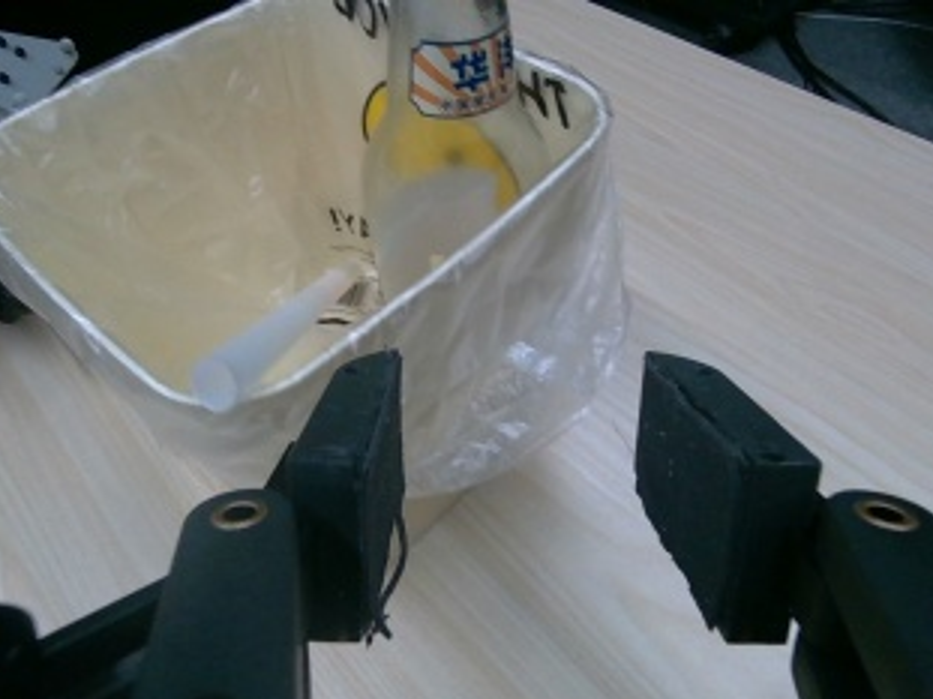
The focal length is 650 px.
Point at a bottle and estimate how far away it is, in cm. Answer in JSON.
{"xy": [457, 157], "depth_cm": 18.4}
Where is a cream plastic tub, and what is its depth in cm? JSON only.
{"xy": [154, 199], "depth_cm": 25.5}
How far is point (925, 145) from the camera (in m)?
0.403
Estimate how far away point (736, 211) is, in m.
0.375
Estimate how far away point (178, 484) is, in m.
0.288
